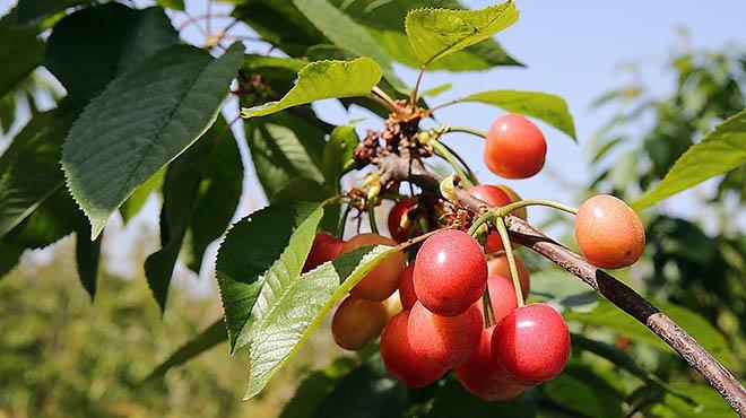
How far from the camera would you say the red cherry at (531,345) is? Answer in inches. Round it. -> 12 inches
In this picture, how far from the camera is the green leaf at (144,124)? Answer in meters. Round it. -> 0.35 meters
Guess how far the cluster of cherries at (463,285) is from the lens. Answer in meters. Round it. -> 0.31 meters
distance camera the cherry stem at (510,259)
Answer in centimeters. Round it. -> 33 centimeters
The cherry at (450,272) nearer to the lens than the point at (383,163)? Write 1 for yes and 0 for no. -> 1
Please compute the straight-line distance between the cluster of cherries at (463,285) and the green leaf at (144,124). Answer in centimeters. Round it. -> 11 centimeters
